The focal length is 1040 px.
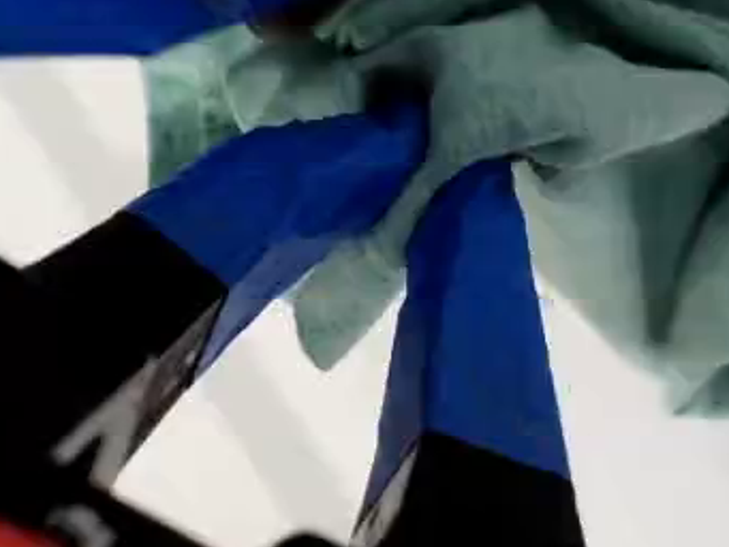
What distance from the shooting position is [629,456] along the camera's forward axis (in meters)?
0.280

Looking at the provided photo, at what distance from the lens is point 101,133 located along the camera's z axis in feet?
1.384

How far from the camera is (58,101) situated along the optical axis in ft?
1.422

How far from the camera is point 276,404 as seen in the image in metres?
0.397

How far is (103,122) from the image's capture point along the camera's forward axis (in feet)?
1.375

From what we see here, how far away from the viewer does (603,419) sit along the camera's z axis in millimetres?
282

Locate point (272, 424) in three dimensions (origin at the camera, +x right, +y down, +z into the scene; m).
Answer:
(-0.035, 0.057, 0.403)

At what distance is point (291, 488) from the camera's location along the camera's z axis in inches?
16.03

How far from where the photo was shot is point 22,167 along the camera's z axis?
1.525 ft

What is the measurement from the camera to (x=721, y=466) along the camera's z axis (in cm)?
26.3
